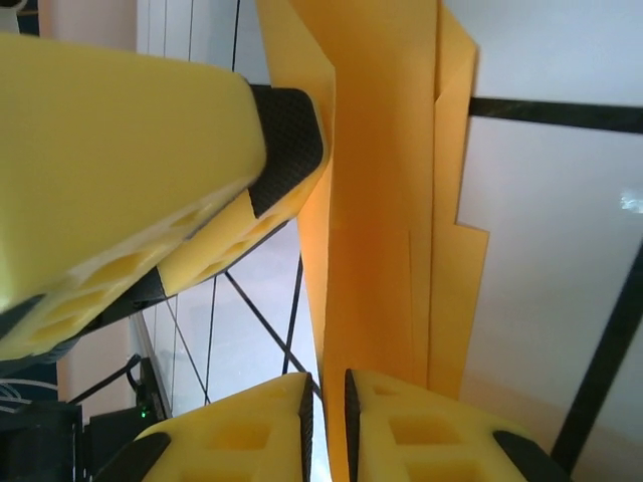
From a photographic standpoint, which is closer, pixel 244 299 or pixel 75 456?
pixel 244 299

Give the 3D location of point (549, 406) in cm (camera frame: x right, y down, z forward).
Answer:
(4.2, 2.9, 7.2)

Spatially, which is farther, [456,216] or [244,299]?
[244,299]

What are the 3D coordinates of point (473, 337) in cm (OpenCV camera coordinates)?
(3.3, 2.0, 8.5)

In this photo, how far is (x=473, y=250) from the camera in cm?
8.4

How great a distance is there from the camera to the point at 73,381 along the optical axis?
68.0cm

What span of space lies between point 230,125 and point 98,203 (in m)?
0.020

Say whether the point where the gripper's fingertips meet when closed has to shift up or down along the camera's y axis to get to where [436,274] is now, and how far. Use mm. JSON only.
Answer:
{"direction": "up", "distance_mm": 28}

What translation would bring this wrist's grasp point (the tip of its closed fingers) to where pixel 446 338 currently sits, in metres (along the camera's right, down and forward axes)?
(0.027, -0.013, -0.003)

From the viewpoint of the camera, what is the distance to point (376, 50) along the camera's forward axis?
0.314ft

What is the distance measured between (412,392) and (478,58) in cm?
6.9

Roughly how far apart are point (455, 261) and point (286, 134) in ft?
0.150

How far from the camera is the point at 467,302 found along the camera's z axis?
0.086 metres

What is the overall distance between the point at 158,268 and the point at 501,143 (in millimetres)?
89

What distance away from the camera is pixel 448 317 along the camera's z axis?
90 mm

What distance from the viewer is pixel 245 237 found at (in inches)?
3.88

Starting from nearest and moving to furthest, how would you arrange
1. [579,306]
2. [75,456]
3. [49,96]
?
1. [49,96]
2. [579,306]
3. [75,456]

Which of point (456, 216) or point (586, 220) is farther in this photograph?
point (456, 216)

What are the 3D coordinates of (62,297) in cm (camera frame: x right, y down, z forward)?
(-3.7, 0.7, 5.6)

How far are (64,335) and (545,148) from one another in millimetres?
99

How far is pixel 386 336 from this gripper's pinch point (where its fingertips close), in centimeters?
1.9

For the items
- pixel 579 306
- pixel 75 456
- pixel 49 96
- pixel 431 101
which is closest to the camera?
pixel 49 96

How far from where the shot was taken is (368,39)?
0.318 ft

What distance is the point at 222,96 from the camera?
55 millimetres

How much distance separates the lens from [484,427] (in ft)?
0.209

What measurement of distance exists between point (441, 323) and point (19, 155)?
0.083 m

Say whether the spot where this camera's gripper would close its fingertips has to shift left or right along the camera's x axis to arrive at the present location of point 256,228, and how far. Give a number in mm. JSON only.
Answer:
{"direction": "left", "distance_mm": 18}
